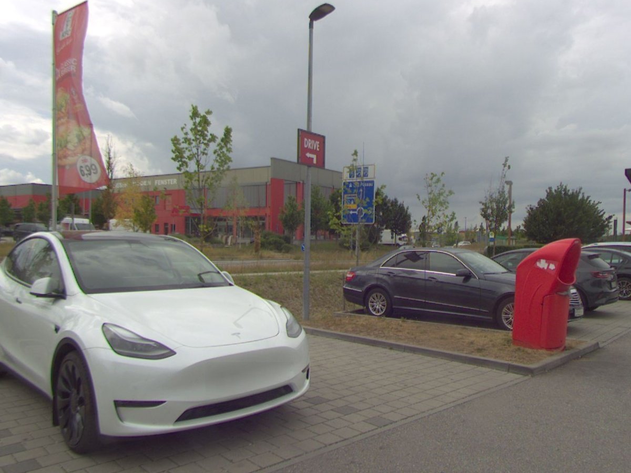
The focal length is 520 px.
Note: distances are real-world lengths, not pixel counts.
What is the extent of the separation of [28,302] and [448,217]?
19.1 metres

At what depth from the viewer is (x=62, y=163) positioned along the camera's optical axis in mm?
11980

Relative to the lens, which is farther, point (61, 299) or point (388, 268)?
point (388, 268)

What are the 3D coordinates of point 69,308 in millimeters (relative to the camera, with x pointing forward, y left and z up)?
(4116, 1915, -539)

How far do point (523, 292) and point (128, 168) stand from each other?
41034mm

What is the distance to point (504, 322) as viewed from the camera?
352 inches

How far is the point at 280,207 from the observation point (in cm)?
6145

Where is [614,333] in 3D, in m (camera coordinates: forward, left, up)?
(8.72, -5.10, -1.60)

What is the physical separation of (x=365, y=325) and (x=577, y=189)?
41250 millimetres

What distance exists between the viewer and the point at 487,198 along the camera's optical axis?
29444 mm

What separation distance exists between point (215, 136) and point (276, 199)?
57.2m

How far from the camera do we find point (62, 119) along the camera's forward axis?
11.8 metres

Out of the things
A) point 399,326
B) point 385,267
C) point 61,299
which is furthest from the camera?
point 385,267

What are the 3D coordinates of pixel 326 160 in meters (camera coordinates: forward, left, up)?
(10.69, -0.23, 1.50)

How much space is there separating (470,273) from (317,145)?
388 centimetres

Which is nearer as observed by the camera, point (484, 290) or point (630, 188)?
point (484, 290)

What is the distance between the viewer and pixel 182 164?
13.3 m

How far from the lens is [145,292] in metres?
4.31

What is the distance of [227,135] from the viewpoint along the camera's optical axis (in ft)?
45.1

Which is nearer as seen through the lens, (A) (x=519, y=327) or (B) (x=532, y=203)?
(A) (x=519, y=327)

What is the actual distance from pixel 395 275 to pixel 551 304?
394 cm

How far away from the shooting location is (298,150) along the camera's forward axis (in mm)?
10121

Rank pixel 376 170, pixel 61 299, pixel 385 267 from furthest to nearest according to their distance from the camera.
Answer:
pixel 376 170, pixel 385 267, pixel 61 299
